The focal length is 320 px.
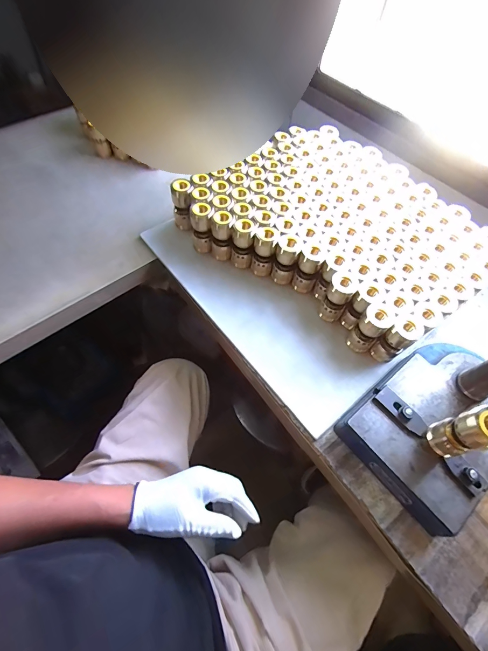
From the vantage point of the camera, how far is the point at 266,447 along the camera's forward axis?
45.17 inches

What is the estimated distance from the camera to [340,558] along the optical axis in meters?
0.524

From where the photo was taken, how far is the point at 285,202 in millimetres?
584

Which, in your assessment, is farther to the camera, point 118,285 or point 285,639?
point 118,285

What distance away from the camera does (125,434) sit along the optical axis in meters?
0.551

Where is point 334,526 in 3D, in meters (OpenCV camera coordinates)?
(0.168, 0.373, 0.588)

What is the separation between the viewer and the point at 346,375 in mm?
511

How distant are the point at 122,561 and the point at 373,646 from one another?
2.114ft

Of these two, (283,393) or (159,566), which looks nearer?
(159,566)

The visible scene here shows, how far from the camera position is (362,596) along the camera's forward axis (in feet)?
1.591

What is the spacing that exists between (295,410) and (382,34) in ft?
2.728

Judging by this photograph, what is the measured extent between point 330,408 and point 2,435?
1.088 m

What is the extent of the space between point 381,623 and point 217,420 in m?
0.695

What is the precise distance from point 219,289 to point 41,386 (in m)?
1.011

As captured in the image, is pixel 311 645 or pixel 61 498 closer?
pixel 61 498

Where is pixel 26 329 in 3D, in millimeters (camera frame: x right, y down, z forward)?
(-348, 6, 508)

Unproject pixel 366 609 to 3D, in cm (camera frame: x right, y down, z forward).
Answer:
(18.5, 43.2, 48.2)

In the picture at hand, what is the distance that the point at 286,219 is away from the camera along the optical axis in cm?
55.9

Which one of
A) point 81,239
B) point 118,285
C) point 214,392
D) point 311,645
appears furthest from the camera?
point 214,392

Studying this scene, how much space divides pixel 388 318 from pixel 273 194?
0.308 metres

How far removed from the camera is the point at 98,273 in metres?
0.583

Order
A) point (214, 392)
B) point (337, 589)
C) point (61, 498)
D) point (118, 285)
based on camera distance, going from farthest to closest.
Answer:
point (214, 392) → point (118, 285) → point (337, 589) → point (61, 498)

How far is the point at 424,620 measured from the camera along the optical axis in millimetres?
645
